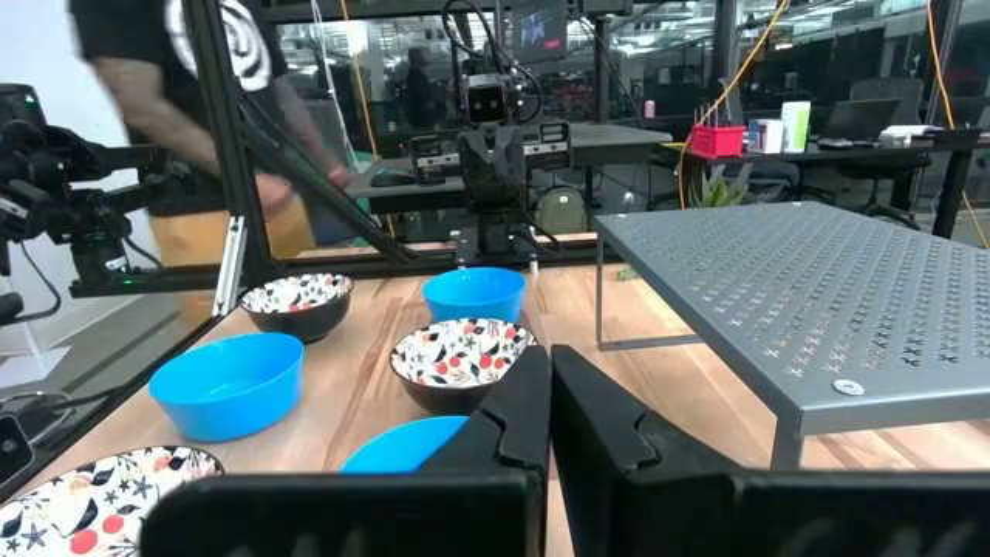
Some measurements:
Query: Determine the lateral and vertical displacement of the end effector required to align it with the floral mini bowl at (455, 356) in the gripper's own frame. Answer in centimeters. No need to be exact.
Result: 6 centimeters to the left and 17 centimeters down
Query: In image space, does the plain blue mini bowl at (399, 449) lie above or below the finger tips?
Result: Below
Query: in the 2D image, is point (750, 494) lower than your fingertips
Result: Yes
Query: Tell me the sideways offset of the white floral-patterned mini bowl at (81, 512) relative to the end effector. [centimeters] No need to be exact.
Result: 25 centimeters to the left
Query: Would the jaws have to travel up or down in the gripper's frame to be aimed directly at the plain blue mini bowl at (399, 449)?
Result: Down
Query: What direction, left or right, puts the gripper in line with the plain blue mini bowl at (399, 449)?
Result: Left
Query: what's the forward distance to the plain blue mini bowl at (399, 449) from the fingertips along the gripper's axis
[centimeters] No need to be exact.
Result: 17 centimeters
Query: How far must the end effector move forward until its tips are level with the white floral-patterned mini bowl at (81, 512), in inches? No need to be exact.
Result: 5 inches
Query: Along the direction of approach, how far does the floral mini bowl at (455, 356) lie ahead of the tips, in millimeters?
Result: 310 millimeters
